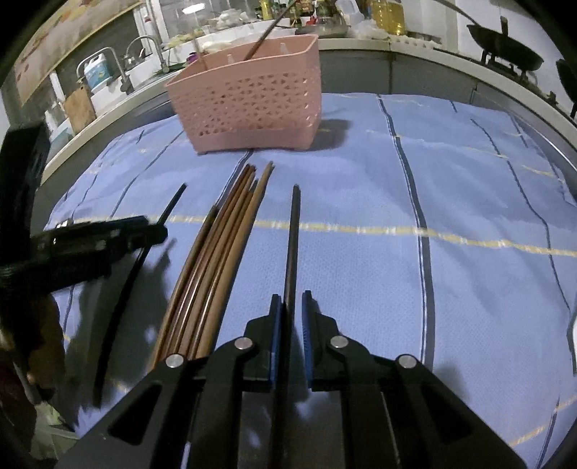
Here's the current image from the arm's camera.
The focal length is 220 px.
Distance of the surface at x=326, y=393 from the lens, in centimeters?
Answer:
9.5 cm or so.
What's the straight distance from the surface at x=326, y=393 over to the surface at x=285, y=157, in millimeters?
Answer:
Just about 202 mm.
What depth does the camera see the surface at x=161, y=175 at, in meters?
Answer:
It's about 0.235 m away.
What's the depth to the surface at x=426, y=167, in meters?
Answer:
0.175 m.
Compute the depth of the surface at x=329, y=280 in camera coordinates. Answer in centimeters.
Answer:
That's 13.1 cm.
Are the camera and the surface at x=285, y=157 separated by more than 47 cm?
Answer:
No
